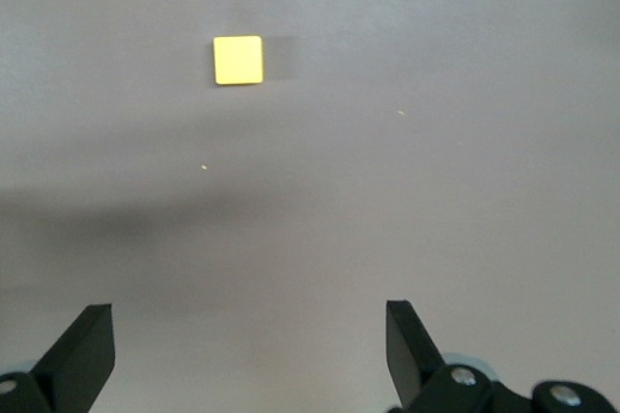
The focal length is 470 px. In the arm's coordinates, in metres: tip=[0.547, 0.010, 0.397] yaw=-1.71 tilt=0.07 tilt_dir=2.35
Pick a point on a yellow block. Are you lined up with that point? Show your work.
Yellow block: at (236, 53)
Where the gripper would land: (282, 134)
Gap right in the picture ≈ -0.048 m
Gap up in the picture ≈ 0.095 m
Picture right, in the arm's axes = (cos(yaw), sin(yaw)) = (cos(-1.71), sin(-1.71)) = (-0.139, -0.990)
Picture up, in the arm's axes = (-sin(yaw), cos(yaw)) = (0.990, -0.139)
Move = gap right × picture right + gap up × picture up = -0.048 × (-0.139, -0.990) + 0.095 × (0.990, -0.139) = (0.101, 0.034) m
Target = tip + move = (0.547, 0.010) + (0.101, 0.034) = (0.648, 0.044) m
Length of the move = √(0.101² + 0.034²) = 0.107 m
Lined up (within 0.02 m)? 0.107 ≥ 0.02, so no
